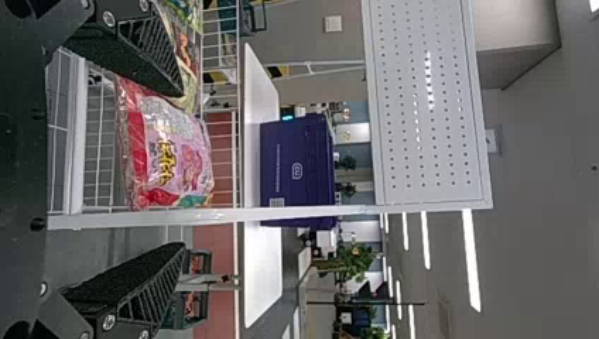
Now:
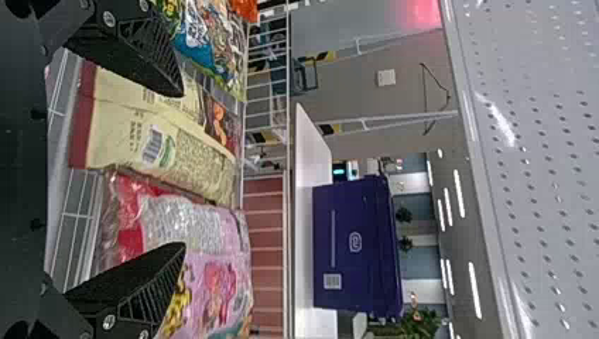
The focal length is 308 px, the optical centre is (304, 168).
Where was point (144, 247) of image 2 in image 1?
[144, 125]
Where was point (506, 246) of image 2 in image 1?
[383, 141]
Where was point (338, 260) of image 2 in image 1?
[281, 186]
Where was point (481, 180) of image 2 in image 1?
[372, 99]
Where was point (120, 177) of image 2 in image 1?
[123, 79]
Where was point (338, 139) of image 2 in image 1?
[285, 82]
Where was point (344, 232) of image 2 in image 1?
[287, 162]
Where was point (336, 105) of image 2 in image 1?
[285, 48]
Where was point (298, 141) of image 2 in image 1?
[247, 80]
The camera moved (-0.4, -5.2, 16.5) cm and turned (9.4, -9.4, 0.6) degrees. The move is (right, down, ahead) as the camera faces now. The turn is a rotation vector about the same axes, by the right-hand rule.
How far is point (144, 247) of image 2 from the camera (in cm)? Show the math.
Match in image 1: (144, 125)
Lens distortion: small
Corrected for the turn = (144, 125) rotated by (-9.4, 9.4, -0.6) degrees = (205, 178)
Disparity in y = 178 - 247 = -69 px
Pixels from centre = 178 - 168 = 10 px
Depth = (focal length * move down - pixels from centre * move ahead) / disparity = (308 * (-5.2) - 10 * 16.5) / (-69) = (-1601.6 - 165) / (-69) = -1766.6 / (-69) = 25.6 cm
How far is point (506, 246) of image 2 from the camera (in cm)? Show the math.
Match in image 1: (383, 141)
Lens distortion: small
Corrected for the turn = (383, 141) rotated by (-9.4, 9.4, -0.6) degrees = (440, 191)
Disparity in x = 440 - 506 = -66 px
Pixels from centre = 440 - 304 = 136 px
Depth = (focal length * move right - pixels from centre * move ahead) / disparity = (308 * (-0.4) - 136 * 16.5) / (-66) = (-123.2 - 2244) / (-66) = -2367.2 / (-66) = 35.9 cm
